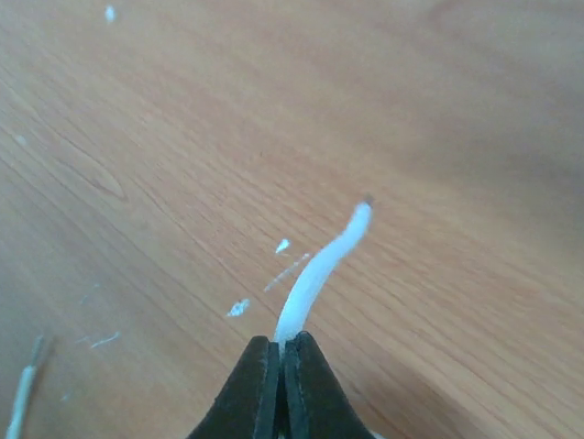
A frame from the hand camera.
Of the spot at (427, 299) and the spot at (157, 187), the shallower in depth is the spot at (427, 299).
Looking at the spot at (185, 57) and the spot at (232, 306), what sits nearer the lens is the spot at (232, 306).
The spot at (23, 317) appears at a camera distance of 26.4 centimeters.
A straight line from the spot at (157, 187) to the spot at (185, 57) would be 8.1 centimeters long.
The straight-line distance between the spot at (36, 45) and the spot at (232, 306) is 24.8 centimeters.
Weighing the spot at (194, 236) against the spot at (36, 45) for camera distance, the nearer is the spot at (194, 236).
